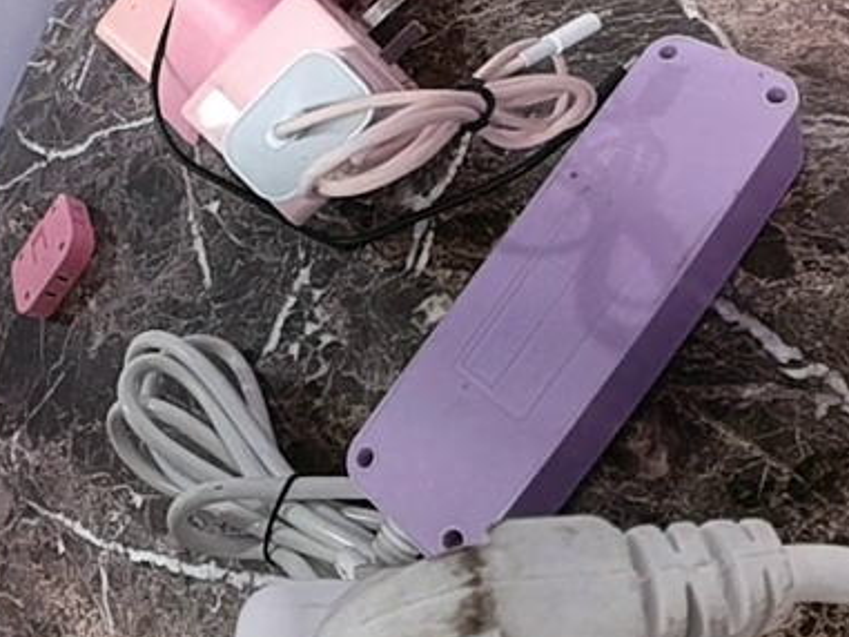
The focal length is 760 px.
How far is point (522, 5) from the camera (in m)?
0.270
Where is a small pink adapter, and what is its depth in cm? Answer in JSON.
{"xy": [59, 250], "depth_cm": 38.4}
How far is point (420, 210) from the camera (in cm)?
27.3
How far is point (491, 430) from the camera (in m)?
0.193
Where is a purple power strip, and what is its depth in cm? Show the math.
Location: (598, 283)
Opposite edges: (504, 239), (669, 360)
Size in pixels = √((669 − 504)² + (360 − 239)²) = 205 px
Physical size ≈ 5.5 cm
Depth = focal length × physical size ÷ size in pixels = 760 × 5.5 ÷ 205 = 20.4 cm
